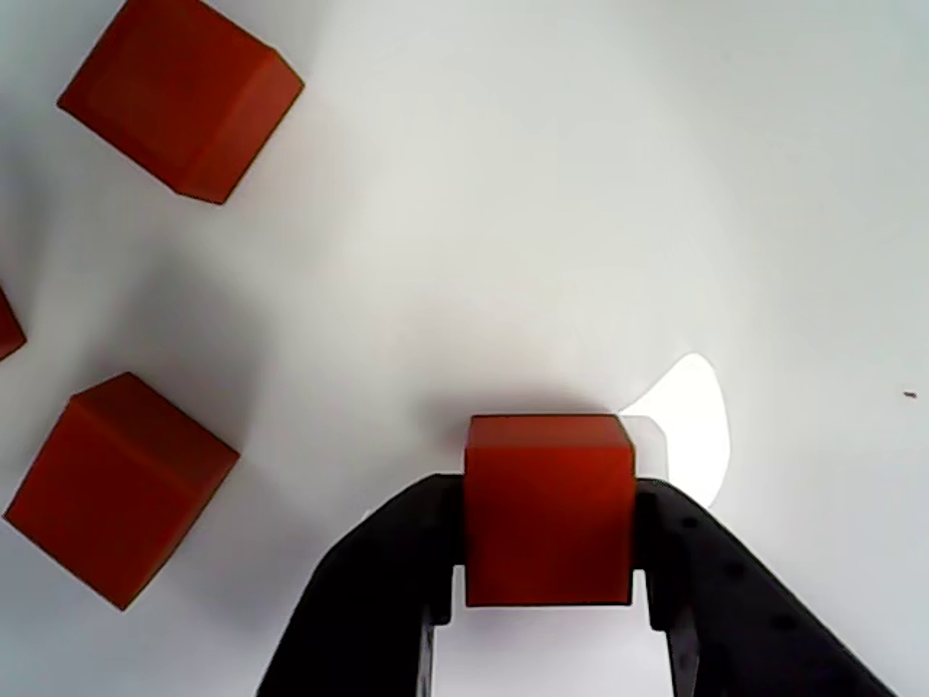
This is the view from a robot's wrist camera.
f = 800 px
A grasp on the red cube at (549,479) requires a jaw opening of about 0.02m.
The estimated depth of the red cube at (549,479) from the camera is 0.10m.
